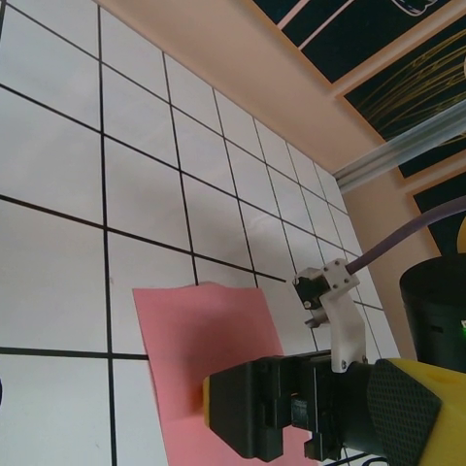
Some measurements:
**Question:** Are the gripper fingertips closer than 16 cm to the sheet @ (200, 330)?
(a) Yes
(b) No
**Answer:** (b)

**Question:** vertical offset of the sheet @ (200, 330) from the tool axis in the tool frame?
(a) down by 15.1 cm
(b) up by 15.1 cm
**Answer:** (a)

